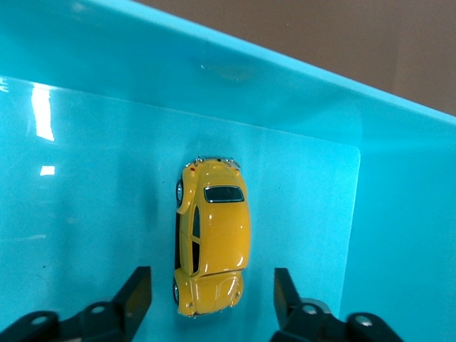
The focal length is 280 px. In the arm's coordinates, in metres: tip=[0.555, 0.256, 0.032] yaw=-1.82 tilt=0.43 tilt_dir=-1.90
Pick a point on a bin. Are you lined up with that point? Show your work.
Bin: pixel (213, 79)
Where the gripper would land: (209, 274)
Error right in the image ≈ -0.005 m
Error up in the image ≈ 0.110 m
Image right, in the arm's axes = (cos(yaw), sin(yaw)) = (cos(-1.82), sin(-1.82)) = (-0.247, -0.969)
Image up, in the arm's axes = (-sin(yaw), cos(yaw)) = (0.969, -0.247)
Move = error right * image right + error up * image up = -0.005 * (-0.247, -0.969) + 0.110 * (0.969, -0.247) = (0.108, -0.022) m
New position = tip + move = (0.555, 0.256) + (0.108, -0.022) = (0.663, 0.234) m
Distance to move = sqrt(0.108^2 + (-0.022)^2) = 0.110 m
Lined up (within 0.02 m)? 0.110 >= 0.02, so no
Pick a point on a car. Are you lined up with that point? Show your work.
Car: pixel (213, 239)
Where the gripper would land: (209, 274)
Error right in the image ≈ 0.003 m
Error up in the image ≈ 0.022 m
Image right, in the arm's axes = (cos(yaw), sin(yaw)) = (cos(-1.82), sin(-1.82)) = (-0.247, -0.969)
Image up, in the arm's axes = (-sin(yaw), cos(yaw)) = (0.969, -0.247)
Move = error right * image right + error up * image up = 0.003 * (-0.247, -0.969) + 0.022 * (0.969, -0.247) = (0.021, -0.008) m
New position = tip + move = (0.555, 0.256) + (0.021, -0.008) = (0.576, 0.248) m
Distance to move = sqrt(0.021^2 + (-0.008)^2) = 0.022 m
Lined up (within 0.02 m)? 0.022 >= 0.02, so no
